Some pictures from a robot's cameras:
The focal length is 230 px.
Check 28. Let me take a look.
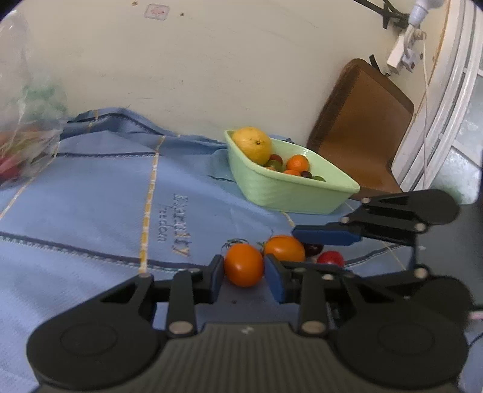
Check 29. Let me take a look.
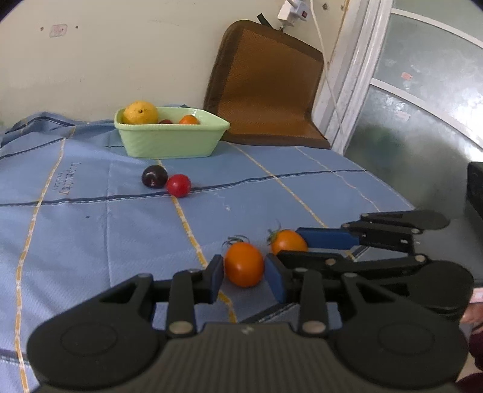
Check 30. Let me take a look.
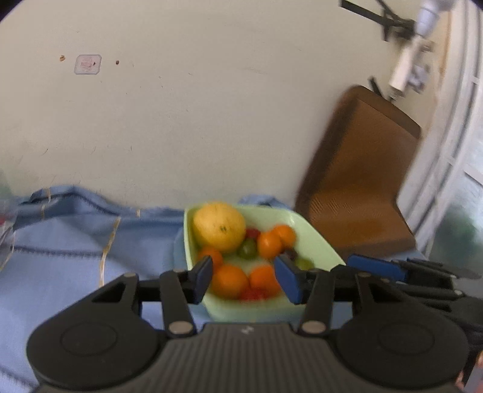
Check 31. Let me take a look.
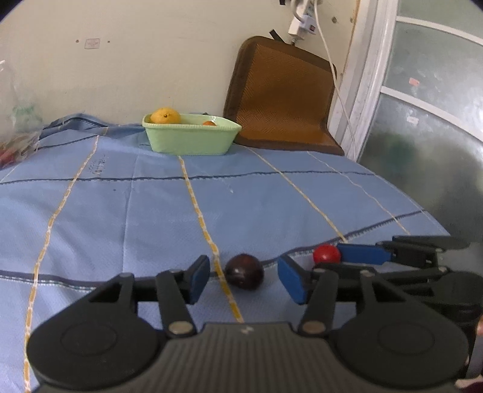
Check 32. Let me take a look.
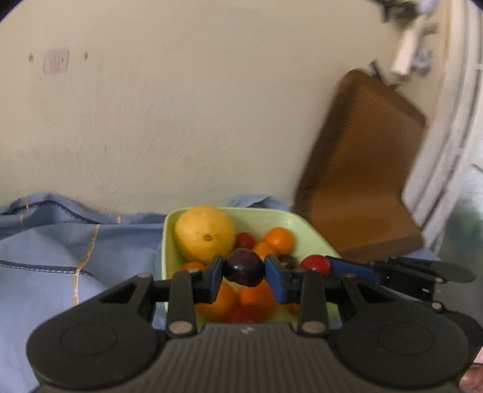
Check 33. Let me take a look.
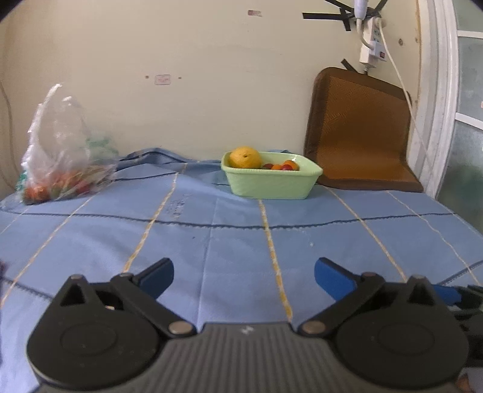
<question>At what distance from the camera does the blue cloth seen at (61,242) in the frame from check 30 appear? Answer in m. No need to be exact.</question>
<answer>0.20</answer>
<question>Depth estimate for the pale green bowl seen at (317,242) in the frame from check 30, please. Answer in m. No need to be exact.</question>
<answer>0.29</answer>
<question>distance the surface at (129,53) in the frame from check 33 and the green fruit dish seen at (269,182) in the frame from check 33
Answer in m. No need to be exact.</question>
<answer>0.43</answer>
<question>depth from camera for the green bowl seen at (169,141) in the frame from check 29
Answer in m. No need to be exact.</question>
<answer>0.28</answer>
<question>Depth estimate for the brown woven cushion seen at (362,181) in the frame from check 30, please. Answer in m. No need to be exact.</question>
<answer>0.41</answer>
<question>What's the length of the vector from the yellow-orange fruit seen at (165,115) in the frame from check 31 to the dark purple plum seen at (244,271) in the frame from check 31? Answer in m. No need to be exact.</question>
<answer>0.36</answer>
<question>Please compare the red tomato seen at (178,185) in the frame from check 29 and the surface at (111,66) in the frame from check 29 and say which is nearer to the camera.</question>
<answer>red tomato seen at (178,185) in the frame from check 29</answer>
